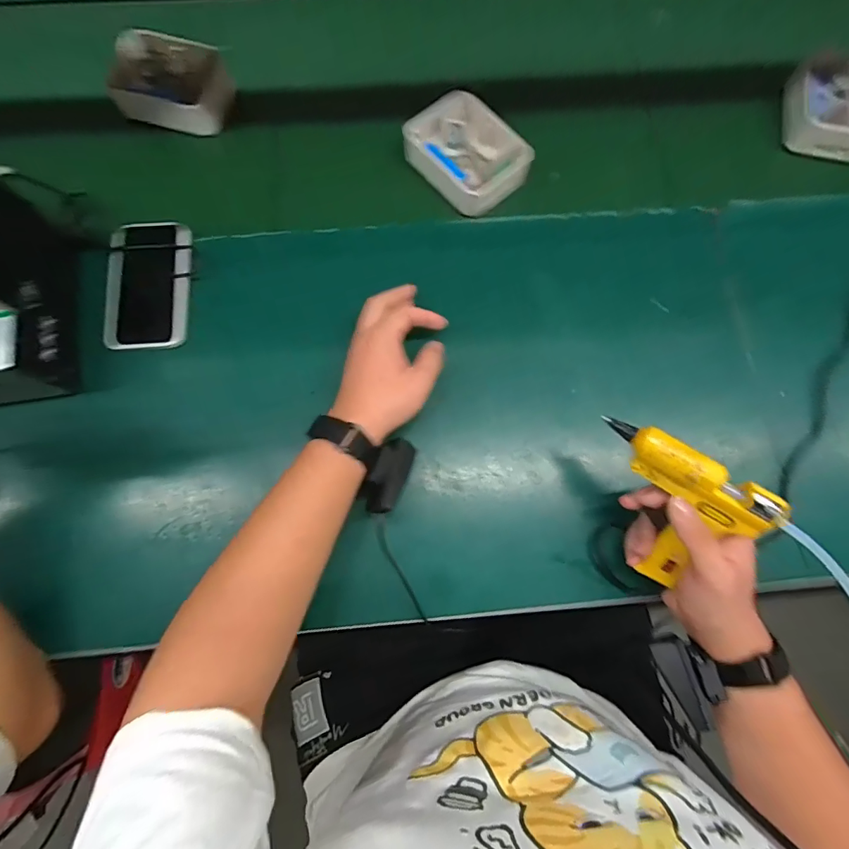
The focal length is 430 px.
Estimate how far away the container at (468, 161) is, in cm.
52.6
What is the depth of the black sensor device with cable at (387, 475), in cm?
39.7
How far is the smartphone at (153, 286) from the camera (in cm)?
47.6
